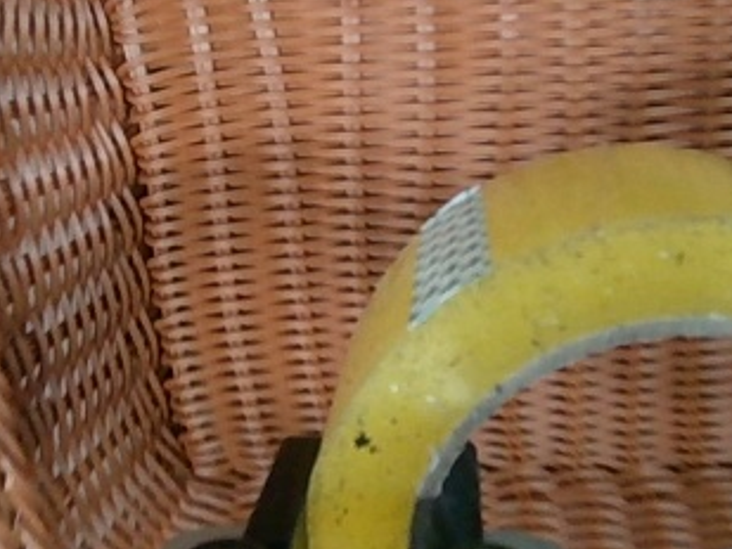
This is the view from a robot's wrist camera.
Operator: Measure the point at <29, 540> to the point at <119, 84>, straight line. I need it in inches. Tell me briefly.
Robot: 5 inches or so.
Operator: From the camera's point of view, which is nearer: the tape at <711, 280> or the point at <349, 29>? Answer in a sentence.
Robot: The tape at <711, 280> is closer.
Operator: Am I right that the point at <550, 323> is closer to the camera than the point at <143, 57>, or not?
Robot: Yes.
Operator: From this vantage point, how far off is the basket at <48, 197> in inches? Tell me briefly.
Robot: Depth: 11 inches.
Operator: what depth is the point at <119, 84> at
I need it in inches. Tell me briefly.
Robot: 11 inches.
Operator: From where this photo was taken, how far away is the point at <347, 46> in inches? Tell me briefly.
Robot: Close to 11 inches.
